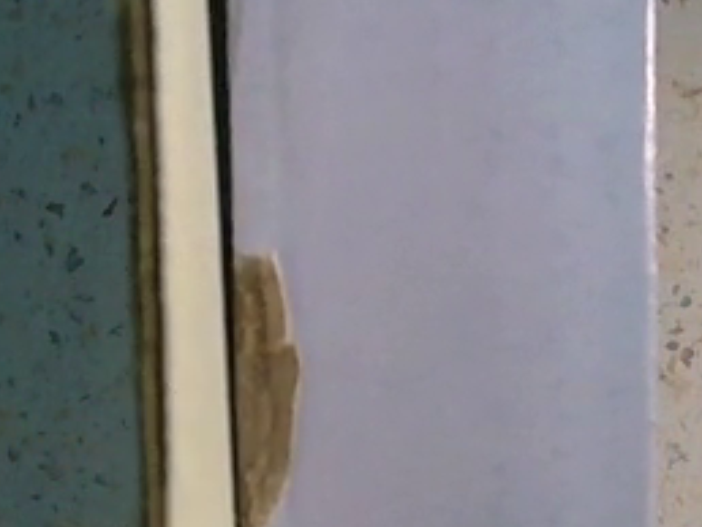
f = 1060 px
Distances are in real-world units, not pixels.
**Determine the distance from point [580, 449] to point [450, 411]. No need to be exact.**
1 centimetre

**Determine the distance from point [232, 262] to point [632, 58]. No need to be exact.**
3 centimetres

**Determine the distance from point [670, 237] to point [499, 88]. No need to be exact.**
14 centimetres

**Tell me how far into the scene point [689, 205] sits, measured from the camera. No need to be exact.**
20 centimetres

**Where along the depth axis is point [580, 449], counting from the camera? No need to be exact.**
7 centimetres

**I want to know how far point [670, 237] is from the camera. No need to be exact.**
20 centimetres

